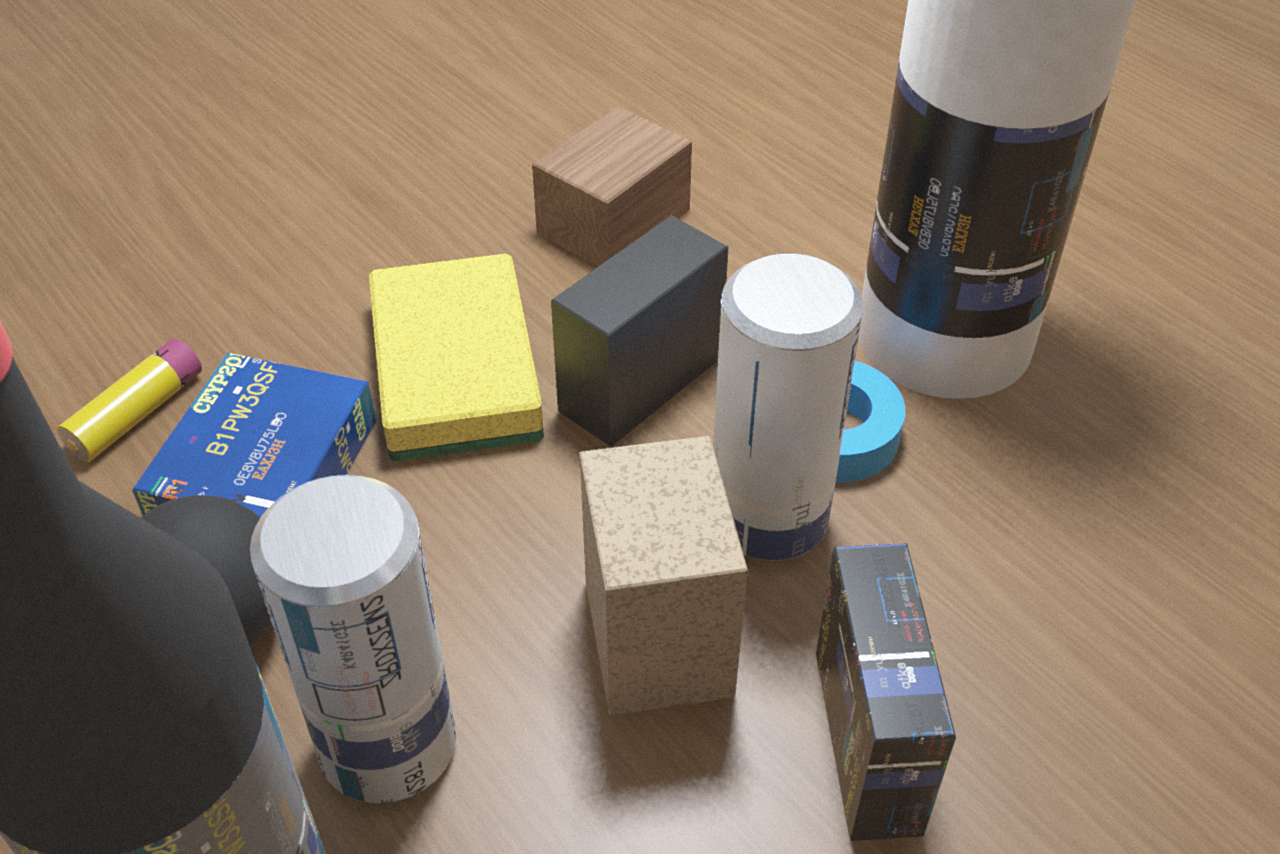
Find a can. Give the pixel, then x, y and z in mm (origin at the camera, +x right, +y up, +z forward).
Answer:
(783, 398), at (54, 11, 516)

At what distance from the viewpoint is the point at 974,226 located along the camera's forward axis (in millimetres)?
586

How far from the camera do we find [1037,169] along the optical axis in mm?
564

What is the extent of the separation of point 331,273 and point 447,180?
97 millimetres

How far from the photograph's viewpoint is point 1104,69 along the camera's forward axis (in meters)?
0.542

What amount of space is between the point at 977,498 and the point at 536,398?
20.5 cm

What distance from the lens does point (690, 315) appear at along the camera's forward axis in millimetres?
633

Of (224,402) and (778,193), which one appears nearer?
(224,402)

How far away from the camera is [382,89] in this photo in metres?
0.843

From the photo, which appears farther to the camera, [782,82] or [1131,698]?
[782,82]

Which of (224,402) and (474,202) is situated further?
(474,202)

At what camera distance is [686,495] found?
0.509 meters

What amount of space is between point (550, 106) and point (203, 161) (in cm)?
20.6

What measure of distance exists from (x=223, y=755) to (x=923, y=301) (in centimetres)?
39.1

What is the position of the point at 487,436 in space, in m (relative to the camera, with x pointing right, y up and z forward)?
(-0.070, -0.004, 0.632)

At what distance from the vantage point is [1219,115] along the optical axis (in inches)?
32.47

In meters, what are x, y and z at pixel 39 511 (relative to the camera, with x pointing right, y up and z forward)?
(-0.127, -0.018, 0.289)

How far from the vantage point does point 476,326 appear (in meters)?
0.659
